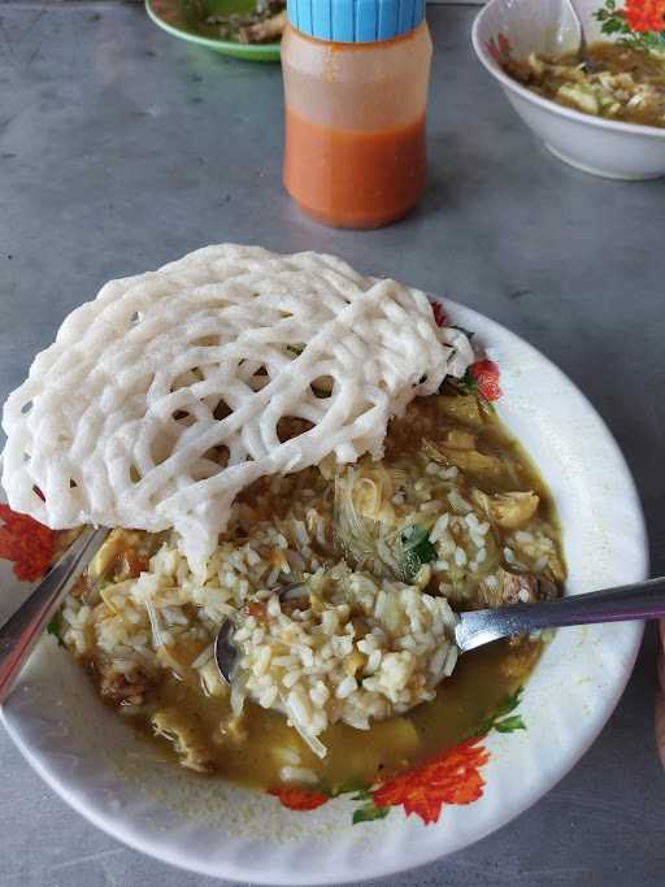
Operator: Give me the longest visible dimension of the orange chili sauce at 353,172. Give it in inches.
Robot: Probably 2.5 inches.
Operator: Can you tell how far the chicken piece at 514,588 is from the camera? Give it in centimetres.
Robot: Close to 40.8 centimetres.
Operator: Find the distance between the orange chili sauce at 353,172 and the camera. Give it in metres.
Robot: 0.583 metres or so.
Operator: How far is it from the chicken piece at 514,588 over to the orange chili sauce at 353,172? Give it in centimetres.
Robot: That's roughly 24.4 centimetres.
